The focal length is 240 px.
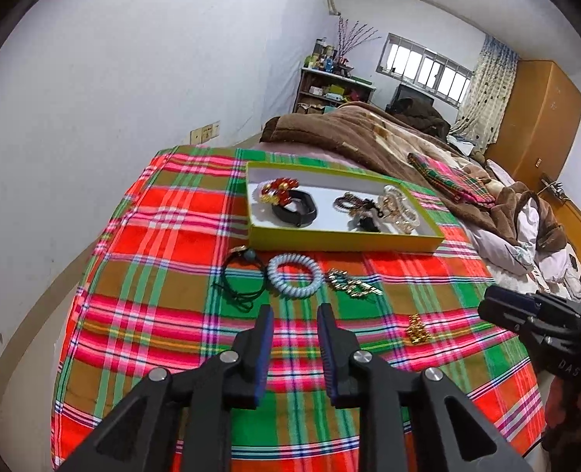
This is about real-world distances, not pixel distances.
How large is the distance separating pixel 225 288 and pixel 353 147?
48.2 centimetres

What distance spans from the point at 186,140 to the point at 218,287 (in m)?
1.08

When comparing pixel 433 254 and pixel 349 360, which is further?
pixel 433 254

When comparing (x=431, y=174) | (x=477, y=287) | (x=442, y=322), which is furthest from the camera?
(x=431, y=174)

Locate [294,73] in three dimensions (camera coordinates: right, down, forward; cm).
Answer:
(3.4, -151.4, 183.1)

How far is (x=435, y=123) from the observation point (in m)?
1.89

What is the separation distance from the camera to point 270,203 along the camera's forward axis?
0.32 meters

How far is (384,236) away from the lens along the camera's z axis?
0.27 meters

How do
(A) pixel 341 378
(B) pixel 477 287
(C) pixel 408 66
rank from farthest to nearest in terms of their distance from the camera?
(C) pixel 408 66 → (B) pixel 477 287 → (A) pixel 341 378

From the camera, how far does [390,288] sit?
0.24 meters

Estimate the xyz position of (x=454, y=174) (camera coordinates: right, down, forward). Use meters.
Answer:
(0.731, -0.289, 0.853)

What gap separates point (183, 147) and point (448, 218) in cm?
54.5

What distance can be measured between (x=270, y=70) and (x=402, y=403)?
190.0cm

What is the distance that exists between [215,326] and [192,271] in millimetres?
63

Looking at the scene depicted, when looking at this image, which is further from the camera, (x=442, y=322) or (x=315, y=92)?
(x=315, y=92)

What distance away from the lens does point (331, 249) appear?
0.27 m

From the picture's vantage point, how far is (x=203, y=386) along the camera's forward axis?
0.205 ft

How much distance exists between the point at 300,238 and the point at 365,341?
12.0 cm

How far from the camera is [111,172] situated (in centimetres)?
68.2

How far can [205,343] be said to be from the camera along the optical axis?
165 mm

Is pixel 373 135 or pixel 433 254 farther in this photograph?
pixel 373 135

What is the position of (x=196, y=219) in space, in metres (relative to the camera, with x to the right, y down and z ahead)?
(-0.110, -0.020, 0.263)

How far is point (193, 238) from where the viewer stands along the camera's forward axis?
0.24 m
